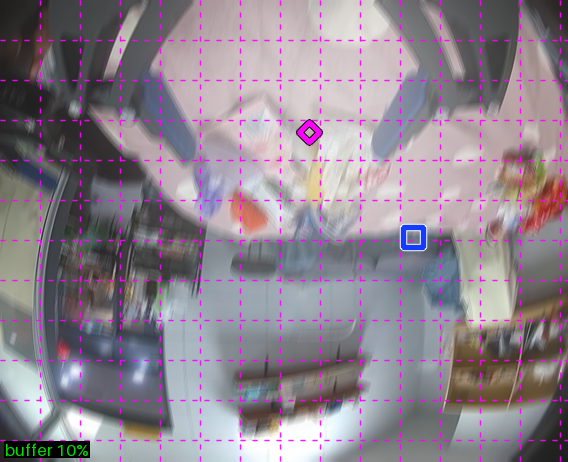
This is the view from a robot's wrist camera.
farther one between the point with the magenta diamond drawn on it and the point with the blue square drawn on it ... the point with the blue square drawn on it
